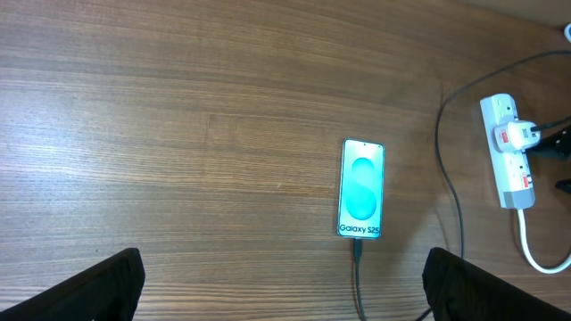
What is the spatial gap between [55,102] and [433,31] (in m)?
0.607

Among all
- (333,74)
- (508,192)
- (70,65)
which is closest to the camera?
(70,65)

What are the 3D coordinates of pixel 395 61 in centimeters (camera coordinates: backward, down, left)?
(-49.7, -17.2, -18.9)

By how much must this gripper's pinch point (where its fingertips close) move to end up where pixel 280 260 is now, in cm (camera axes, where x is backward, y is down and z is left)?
(-30.2, 10.3, 0.7)

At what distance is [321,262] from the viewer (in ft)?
1.351

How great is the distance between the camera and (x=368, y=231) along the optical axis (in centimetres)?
42.9

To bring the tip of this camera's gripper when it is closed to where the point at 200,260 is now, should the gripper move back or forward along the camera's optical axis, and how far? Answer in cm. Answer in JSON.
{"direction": "forward", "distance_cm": 27.4}

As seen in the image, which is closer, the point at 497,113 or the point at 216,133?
the point at 216,133

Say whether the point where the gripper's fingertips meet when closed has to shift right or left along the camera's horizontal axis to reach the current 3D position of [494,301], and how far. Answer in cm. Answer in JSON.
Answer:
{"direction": "right", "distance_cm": 4.8}

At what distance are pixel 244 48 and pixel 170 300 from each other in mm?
356

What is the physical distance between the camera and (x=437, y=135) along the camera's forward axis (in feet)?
1.636

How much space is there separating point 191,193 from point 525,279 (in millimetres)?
585

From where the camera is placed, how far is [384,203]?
1.483ft

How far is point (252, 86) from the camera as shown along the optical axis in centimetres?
42.2

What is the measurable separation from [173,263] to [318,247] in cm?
19.6

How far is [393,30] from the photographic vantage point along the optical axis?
50.5 cm

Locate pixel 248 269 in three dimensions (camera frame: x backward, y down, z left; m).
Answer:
(-0.384, 0.144, 0.050)

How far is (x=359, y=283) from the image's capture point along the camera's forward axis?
1.383 ft

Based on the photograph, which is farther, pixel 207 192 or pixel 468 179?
pixel 468 179

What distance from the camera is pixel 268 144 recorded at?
0.416 meters

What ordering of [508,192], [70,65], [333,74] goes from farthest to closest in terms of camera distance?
[508,192]
[333,74]
[70,65]

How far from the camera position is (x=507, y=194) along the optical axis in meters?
0.502

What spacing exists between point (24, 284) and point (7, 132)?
175mm

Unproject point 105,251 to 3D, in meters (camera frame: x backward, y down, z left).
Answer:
(-0.343, 0.109, 0.216)

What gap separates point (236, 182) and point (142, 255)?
0.146 metres

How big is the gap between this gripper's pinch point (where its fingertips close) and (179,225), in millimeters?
309

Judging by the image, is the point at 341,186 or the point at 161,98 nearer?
the point at 161,98
